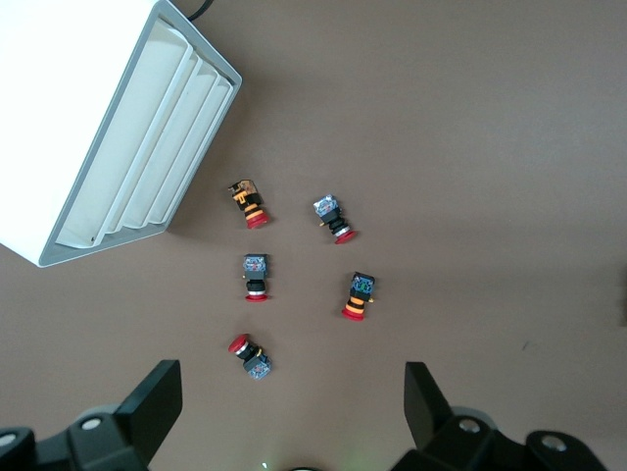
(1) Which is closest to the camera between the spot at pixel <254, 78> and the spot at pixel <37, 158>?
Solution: the spot at pixel <37, 158>
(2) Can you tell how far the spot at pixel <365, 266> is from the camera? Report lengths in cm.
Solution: 64.2 centimetres
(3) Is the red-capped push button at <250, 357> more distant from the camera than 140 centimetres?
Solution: no
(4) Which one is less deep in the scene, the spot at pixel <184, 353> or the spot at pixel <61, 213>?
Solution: the spot at pixel <61, 213>
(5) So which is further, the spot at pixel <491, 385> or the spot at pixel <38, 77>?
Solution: the spot at pixel <491, 385>
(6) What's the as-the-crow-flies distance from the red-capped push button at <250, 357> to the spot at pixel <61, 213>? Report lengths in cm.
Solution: 40.2 centimetres
